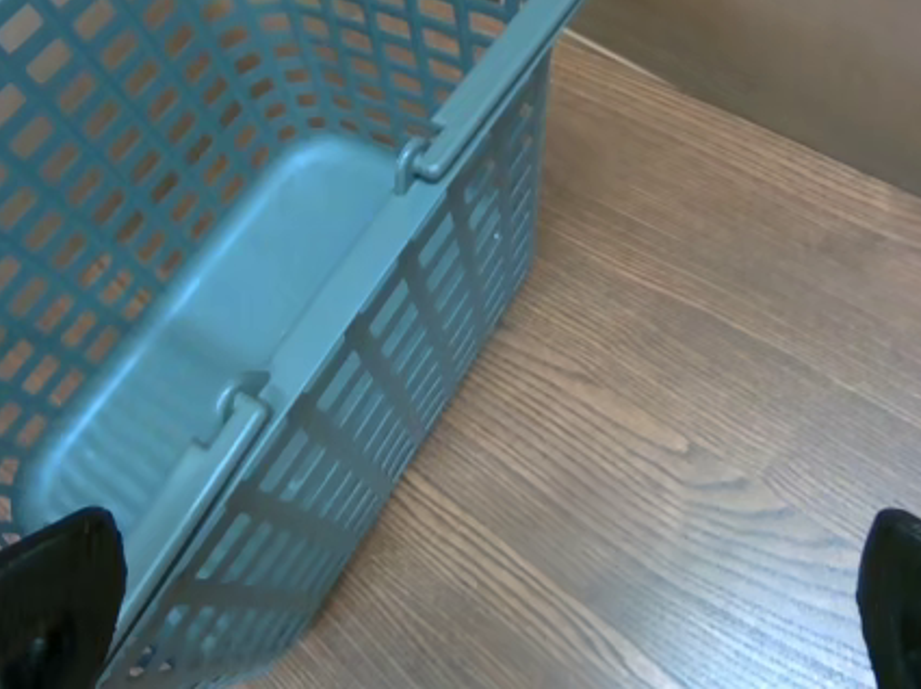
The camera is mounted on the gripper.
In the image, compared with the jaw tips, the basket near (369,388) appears higher.
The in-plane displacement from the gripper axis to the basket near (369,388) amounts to 4.8 centimeters to the left and 9.9 centimeters down.
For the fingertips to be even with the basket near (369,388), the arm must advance 19.0 centimeters.
